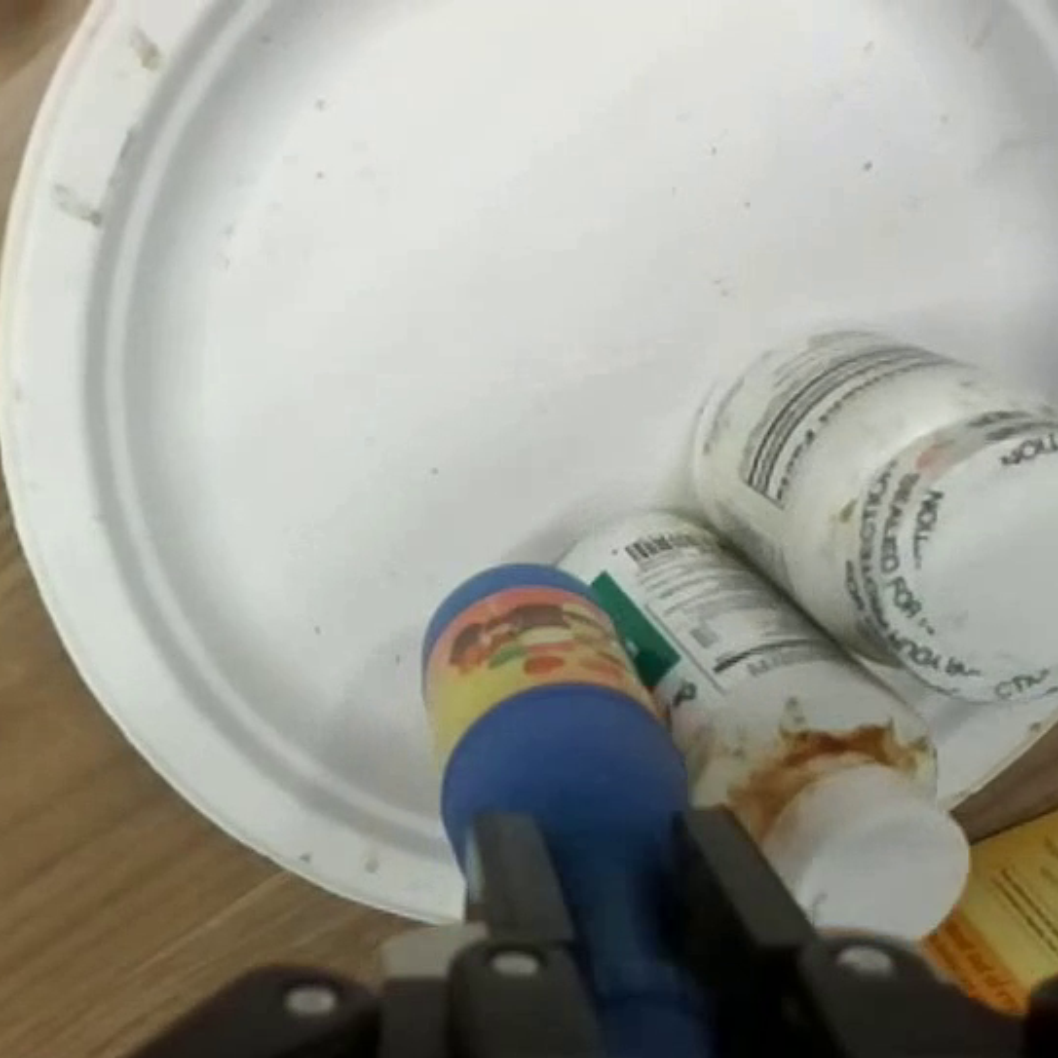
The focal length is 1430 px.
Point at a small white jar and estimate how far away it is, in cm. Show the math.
Location: (955, 529)
Edges: (836, 639), (1010, 387)
Size in the image = √((1010 - 836)² + (639 - 387)²) = 306 px
Real size ≈ 4.2 cm
Distance = focal length · real size / size in the image = 1430 · 4.2 / 306 = 19.6 cm
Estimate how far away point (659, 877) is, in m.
0.16
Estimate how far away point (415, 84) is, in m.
0.24
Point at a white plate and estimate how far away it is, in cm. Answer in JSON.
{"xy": [417, 230], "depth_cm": 25.4}
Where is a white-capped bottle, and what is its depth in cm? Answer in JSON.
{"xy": [807, 747], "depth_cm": 20.7}
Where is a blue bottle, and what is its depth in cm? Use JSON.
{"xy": [556, 753], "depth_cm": 17.1}
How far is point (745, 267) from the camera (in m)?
0.26
